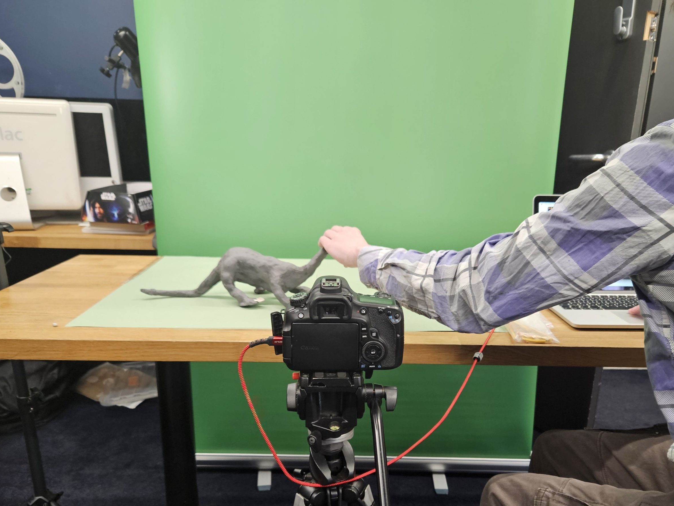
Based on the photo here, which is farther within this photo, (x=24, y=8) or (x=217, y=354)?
(x=24, y=8)

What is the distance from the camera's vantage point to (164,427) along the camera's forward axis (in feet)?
3.68

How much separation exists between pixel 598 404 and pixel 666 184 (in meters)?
1.99

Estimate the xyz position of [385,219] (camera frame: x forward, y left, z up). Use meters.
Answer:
(1.47, -0.16, 0.11)

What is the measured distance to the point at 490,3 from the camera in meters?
1.31

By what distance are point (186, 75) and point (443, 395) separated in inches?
53.9

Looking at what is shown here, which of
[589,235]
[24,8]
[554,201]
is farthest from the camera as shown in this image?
[24,8]

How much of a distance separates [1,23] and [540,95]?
7.64 ft

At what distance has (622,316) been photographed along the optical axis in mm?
1012

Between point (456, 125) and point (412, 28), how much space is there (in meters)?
0.31

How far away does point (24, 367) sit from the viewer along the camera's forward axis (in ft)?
3.91

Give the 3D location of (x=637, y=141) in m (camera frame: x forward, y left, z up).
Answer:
(0.60, -0.40, 0.15)

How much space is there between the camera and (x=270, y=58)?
4.40 feet

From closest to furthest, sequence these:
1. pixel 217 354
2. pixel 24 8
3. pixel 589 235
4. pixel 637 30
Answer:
pixel 589 235, pixel 217 354, pixel 637 30, pixel 24 8

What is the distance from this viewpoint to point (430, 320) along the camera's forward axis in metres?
0.99

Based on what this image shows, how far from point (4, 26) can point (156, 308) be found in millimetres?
1925

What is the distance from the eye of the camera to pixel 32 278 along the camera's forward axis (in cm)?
120

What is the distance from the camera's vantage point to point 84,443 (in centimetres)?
176

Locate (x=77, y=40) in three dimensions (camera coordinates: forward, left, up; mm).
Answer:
(2064, 1204, 983)

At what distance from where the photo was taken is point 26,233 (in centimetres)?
172

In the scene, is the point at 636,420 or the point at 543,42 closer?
the point at 543,42

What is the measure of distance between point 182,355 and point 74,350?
20 centimetres

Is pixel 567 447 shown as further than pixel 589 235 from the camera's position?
Yes
